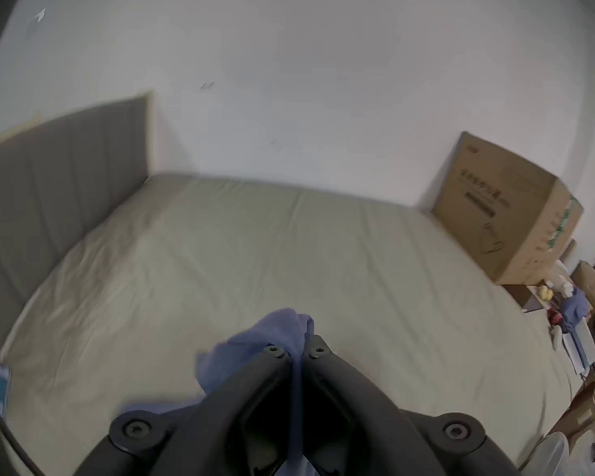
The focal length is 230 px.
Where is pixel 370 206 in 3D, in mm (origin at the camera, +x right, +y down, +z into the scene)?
(333, -142, 996)

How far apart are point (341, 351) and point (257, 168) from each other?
83.9cm

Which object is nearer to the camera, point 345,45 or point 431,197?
point 345,45

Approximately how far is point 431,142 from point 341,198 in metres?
0.563

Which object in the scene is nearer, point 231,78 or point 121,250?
point 121,250

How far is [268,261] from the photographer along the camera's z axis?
0.572 meters

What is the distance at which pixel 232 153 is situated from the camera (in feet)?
3.091

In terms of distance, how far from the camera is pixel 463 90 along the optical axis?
0.775 m

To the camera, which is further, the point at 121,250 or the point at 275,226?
the point at 275,226

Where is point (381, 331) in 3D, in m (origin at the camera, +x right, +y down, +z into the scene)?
(0.182, 0.203, 0.449)

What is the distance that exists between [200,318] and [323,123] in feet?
2.836

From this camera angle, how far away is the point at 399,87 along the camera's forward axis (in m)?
0.796

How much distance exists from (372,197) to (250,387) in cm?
115.1

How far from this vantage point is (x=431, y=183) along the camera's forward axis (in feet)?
3.561

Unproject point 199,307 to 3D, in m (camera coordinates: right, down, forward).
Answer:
(-0.195, 0.139, 0.419)

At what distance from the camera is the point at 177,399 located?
0.265 meters

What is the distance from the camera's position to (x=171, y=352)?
1.072ft

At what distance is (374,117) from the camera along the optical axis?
34.72 inches

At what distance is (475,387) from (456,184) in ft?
3.210

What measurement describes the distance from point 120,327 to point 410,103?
49.67 inches

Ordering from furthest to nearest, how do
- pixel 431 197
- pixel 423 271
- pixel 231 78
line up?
pixel 431 197, pixel 231 78, pixel 423 271

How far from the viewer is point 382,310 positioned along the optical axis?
1.643 feet

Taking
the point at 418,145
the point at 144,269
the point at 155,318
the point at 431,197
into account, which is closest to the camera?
the point at 155,318
